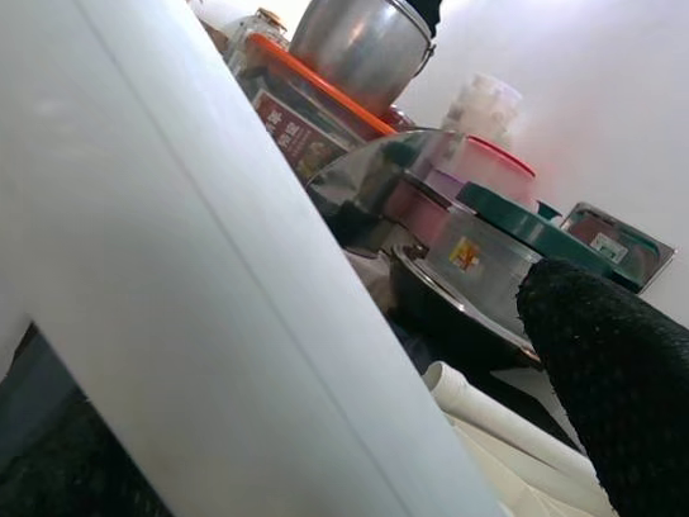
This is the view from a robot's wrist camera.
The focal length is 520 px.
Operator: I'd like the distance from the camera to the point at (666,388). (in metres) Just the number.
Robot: 0.065
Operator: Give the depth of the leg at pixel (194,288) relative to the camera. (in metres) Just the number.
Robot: 0.067
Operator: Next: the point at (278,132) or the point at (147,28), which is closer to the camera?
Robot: point at (147,28)
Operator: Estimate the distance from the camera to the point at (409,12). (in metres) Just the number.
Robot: 1.044
